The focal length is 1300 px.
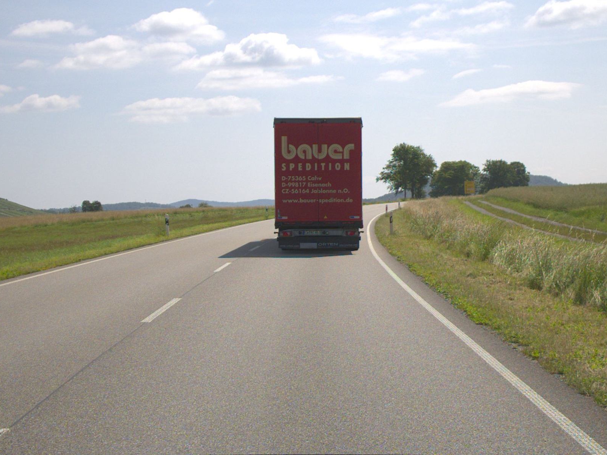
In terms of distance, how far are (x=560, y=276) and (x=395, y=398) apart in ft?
44.9

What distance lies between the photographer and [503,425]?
9.02 meters

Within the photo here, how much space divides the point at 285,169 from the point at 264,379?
2603 centimetres

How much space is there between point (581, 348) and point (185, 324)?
17.1 feet

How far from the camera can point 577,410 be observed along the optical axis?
379 inches

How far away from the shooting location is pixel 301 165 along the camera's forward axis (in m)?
36.9

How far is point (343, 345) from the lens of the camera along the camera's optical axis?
13.9 metres

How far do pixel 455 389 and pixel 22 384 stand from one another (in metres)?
3.57

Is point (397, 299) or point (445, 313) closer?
point (445, 313)

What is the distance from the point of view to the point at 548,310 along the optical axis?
1798 centimetres

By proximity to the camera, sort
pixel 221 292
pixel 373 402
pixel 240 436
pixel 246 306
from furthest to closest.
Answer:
pixel 221 292 > pixel 246 306 > pixel 373 402 > pixel 240 436

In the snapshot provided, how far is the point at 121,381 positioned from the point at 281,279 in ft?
46.3

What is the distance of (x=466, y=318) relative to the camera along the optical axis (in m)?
17.2

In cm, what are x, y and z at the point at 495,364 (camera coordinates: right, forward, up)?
(182, 1236, -130)

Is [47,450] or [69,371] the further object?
[69,371]

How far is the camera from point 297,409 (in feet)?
31.4

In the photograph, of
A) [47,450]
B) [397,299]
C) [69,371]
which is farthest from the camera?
[397,299]

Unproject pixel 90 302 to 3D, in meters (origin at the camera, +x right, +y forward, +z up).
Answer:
(-3.24, 19.80, -1.13)

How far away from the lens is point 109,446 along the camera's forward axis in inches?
318

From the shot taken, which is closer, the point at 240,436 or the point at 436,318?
the point at 240,436

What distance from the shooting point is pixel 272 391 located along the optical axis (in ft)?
34.7

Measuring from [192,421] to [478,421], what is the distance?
2004mm

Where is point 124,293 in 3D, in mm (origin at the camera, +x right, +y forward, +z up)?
(-2960, 21484, -1081)
